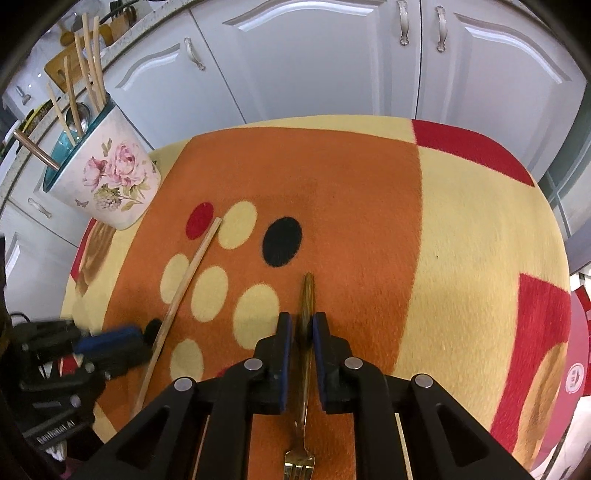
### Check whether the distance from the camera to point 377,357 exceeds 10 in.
No

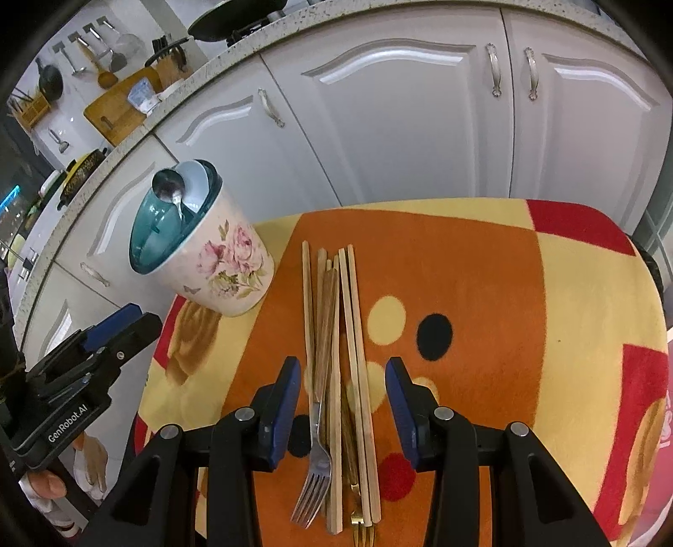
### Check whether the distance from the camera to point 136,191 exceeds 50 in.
No

